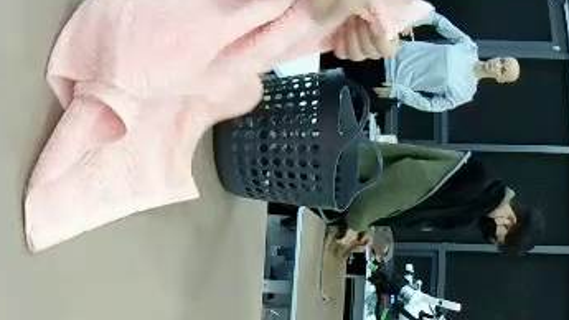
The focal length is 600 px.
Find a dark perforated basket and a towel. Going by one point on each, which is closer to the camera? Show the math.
Dark perforated basket: pixel (291, 150), depth ≈ 89.9 cm
Towel: pixel (162, 58), depth ≈ 54.9 cm
Depths: 54.9 < 89.9
Closer: towel
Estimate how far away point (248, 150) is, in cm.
92.7
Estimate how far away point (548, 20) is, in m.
4.97
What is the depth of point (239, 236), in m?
1.08
